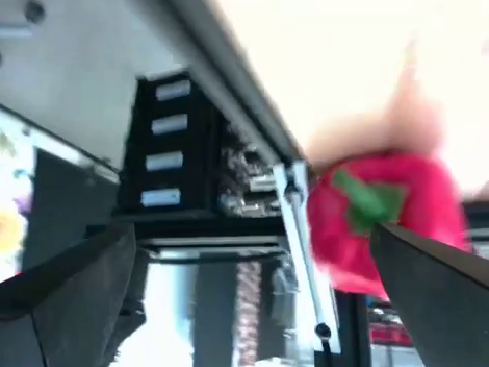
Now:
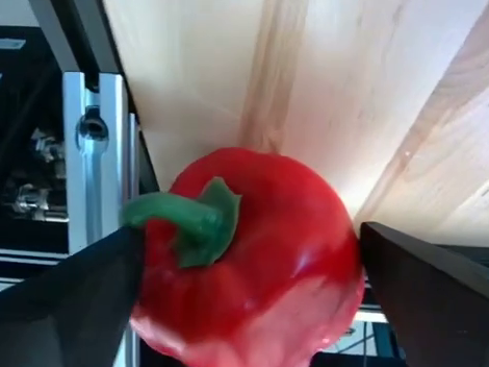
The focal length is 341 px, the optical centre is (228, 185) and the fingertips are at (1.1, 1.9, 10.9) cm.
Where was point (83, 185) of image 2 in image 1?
[293, 219]
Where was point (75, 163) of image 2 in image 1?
[287, 210]
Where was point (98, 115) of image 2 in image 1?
[294, 182]
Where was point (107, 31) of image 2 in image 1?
[288, 140]
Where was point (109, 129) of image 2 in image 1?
[301, 189]
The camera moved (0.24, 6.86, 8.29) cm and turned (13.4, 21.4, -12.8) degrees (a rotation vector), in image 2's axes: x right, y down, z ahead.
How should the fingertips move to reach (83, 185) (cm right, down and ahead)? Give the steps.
Same point in image 1: (293, 219)
Lens distortion: small
Without the rotation = (293, 219) rotated by (-13.4, -21.4, 12.8) degrees = (145, 303)
Shift in y = 303 - 185 = 118 px
Pixels from centre = 303 - 185 = 118 px
Depth = (focal length * move down - pixels from centre * move ahead) / shift = (341 * 6.86 - 118 * 8.29) / 118 = (2339.26 - 978.22) / 118 = 1361.04 / 118 = 11.5 cm
Right of the camera = (x - centre x) * depth / focal length = (83 - 228) * 11.5 / 341 = -4.9 cm
Down from the camera = (y - centre y) * depth / focal length = (185 - 185) * 11.5 / 341 = 0.0 cm
Offset = (right, down, depth) - fingertips = (-4.9, 0.0, 11.5) - (1.1, 1.9, 10.9) = (-6.0, -1.9, 0.6) cm
Between the fingers? no
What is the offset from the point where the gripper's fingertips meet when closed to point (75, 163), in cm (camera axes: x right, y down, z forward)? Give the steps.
Same point in image 1: (287, 210)
Lens distortion: small
Without the rotation = (287, 210) rotated by (-13.4, -21.4, 12.8) degrees = (141, 293)
Shift in y = 293 - 163 = 130 px
Pixels from centre = 293 - 185 = 108 px
Depth = (focal length * move down - pixels from centre * move ahead) / shift = (341 * 6.86 - 108 * 8.29) / 130 = (2339.26 - 895.32) / 130 = 1443.94 / 130 = 11.1 cm
Right of the camera = (x - centre x) * depth / focal length = (75 - 228) * 11.1 / 341 = -5.0 cm
Down from the camera = (y - centre y) * depth / focal length = (163 - 185) * 11.1 / 341 = -0.7 cm
Offset = (right, down, depth) - fingertips = (-5.0, -0.7, 11.1) - (1.1, 1.9, 10.9) = (-6.1, -2.6, 0.2) cm
Between the fingers? no
